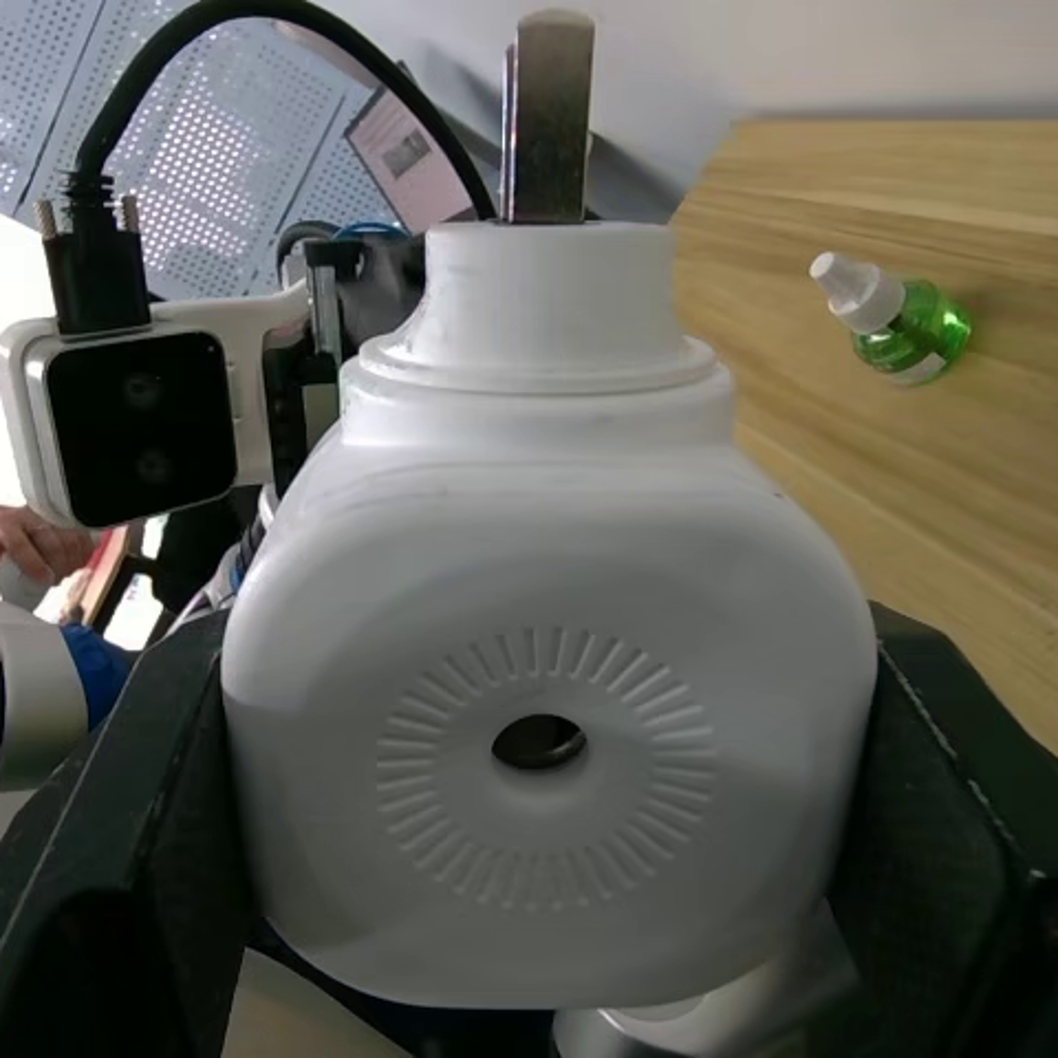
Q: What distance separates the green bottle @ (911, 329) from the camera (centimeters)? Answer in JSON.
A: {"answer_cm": 38.1}
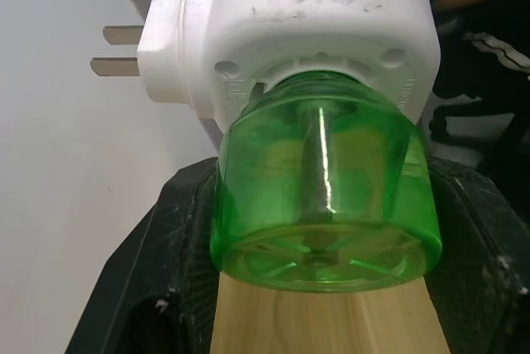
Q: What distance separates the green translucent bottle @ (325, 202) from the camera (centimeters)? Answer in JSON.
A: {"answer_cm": 6.4}
